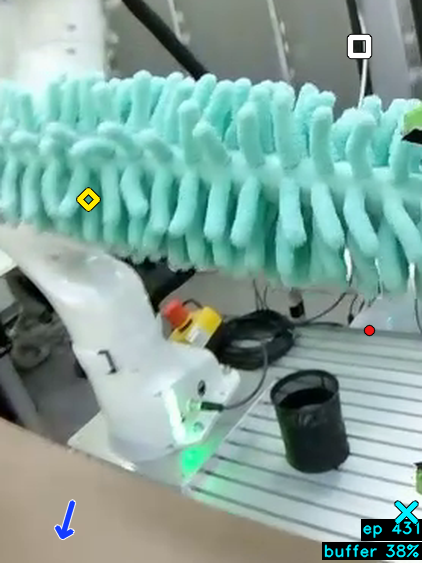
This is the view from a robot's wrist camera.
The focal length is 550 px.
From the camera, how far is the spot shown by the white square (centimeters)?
about 118.9 centimeters
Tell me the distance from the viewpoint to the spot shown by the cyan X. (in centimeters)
about 52.8 centimeters
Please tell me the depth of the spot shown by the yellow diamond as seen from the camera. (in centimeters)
about 21.9 centimeters
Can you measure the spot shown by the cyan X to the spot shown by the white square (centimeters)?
about 105.3 centimeters
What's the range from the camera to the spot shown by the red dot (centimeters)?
about 88.1 centimeters
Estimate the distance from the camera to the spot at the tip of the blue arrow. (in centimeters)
about 44.0 centimeters
